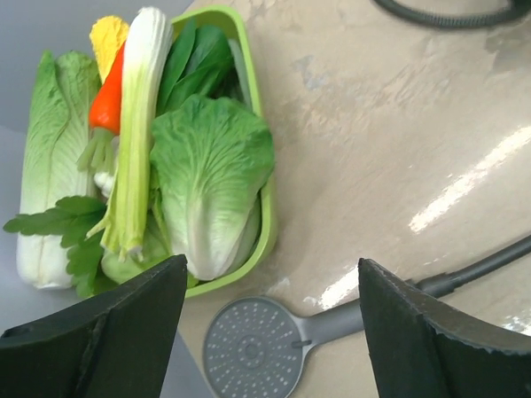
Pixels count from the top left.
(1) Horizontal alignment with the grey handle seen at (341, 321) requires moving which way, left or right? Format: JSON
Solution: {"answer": "right"}
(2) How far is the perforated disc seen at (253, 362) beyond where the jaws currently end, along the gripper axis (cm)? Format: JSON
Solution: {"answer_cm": 4.2}
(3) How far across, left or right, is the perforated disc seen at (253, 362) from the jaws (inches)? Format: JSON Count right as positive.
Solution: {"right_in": -1.2}
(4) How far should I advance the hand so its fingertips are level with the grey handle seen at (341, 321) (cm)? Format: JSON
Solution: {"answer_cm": 7.2}
